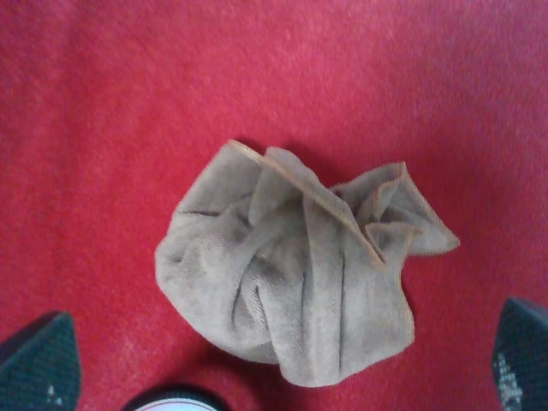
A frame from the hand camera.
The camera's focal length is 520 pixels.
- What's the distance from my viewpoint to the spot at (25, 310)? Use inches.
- ~12.1 inches
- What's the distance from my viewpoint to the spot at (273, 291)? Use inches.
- ~11.4 inches
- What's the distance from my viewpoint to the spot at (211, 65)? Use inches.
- ~13.4 inches
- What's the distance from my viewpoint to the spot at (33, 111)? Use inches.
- ~12.5 inches
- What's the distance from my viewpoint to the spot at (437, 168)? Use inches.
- ~14.4 inches
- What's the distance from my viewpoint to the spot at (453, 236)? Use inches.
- ~14.1 inches
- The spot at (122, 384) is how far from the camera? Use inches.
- ~12.4 inches
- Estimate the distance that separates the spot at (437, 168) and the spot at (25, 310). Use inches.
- ~11.1 inches
